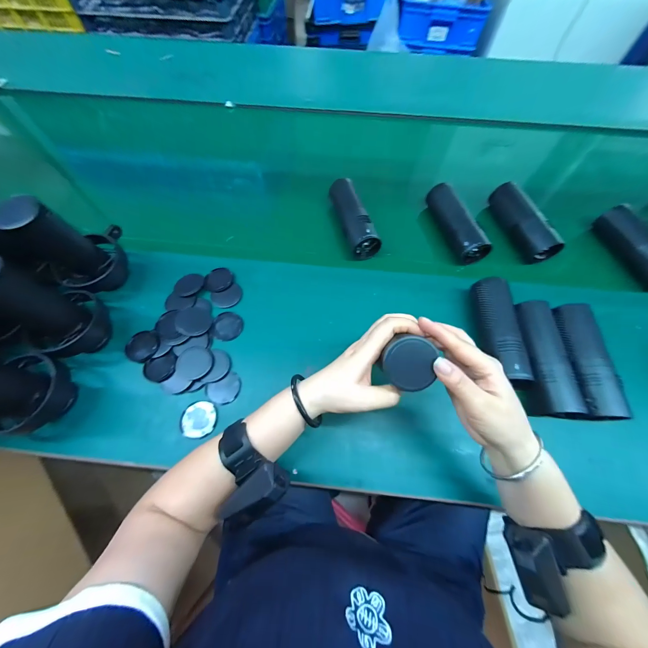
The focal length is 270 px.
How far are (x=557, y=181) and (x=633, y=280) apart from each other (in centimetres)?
159.5

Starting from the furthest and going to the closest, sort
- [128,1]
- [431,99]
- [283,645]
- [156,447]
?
[431,99] > [128,1] > [156,447] > [283,645]

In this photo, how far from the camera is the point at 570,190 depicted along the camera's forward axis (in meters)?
1.580

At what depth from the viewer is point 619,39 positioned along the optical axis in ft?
4.200

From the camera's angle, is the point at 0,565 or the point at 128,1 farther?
the point at 128,1

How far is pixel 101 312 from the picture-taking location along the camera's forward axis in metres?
0.412

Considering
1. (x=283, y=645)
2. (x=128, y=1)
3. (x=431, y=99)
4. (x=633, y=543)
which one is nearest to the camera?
(x=283, y=645)

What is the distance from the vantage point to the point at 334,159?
1879 mm

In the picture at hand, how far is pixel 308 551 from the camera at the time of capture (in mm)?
241

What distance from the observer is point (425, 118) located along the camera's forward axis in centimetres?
166.4

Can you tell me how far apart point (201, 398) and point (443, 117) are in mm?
2011

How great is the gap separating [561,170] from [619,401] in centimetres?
185.8

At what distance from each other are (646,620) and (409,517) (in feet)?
1.044

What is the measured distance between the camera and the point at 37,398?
349 mm

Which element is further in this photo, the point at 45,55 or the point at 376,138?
the point at 376,138

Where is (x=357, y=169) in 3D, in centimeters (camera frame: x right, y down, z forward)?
(23.3, -109.1, 192.1)

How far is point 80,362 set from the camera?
1.346 ft

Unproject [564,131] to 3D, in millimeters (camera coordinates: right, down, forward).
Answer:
(1287, -1027, 1455)

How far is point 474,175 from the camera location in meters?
1.829

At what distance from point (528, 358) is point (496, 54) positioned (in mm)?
1854

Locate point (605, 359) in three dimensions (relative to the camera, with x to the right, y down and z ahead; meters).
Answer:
(0.384, 0.048, 0.371)

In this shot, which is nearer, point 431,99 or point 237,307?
point 237,307

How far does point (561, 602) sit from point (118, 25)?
7.154 feet
